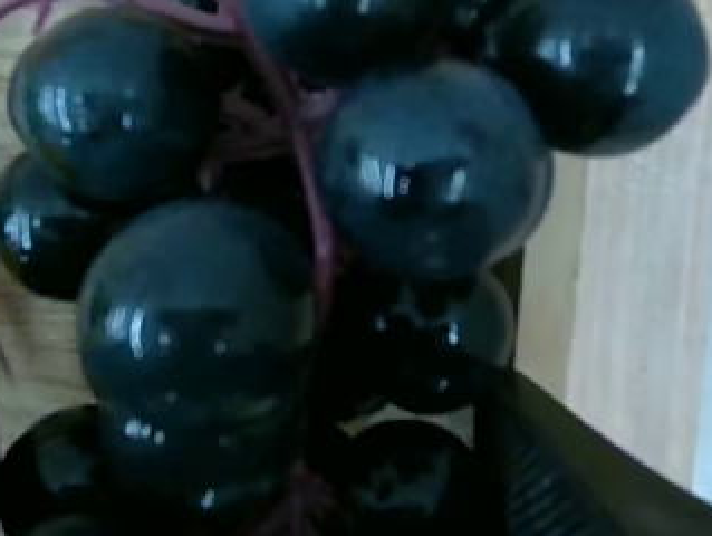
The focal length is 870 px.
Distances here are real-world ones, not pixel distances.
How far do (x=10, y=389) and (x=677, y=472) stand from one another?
109 mm

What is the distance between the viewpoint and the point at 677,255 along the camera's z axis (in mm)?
141

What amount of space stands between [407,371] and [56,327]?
0.064 meters

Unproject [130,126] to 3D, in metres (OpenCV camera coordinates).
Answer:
(-0.021, -0.013, 0.079)

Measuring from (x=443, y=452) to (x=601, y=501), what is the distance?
0.027 metres

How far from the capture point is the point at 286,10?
7.2 cm

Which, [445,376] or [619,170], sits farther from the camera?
[619,170]

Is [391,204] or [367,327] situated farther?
[367,327]

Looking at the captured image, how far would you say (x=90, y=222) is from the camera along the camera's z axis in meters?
0.093

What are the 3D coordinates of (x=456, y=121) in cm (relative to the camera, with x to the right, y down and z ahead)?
(0.8, -1.2, 6.9)

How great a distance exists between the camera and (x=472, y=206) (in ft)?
0.229

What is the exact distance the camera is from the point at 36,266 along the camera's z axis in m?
0.097

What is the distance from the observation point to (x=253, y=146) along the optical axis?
0.091 metres

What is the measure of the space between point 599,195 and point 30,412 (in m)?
0.097

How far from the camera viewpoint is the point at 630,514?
76 millimetres

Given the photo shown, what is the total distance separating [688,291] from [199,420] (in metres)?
0.094

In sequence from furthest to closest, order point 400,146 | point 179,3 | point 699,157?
point 699,157 → point 179,3 → point 400,146

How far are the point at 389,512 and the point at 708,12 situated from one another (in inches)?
3.62

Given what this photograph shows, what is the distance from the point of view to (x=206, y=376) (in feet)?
0.244

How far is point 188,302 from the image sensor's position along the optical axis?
2.90 inches

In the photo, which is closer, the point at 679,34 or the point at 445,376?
the point at 679,34

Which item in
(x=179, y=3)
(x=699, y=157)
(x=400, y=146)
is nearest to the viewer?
(x=400, y=146)

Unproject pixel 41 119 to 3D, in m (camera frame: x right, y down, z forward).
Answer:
(-0.030, -0.014, 0.079)
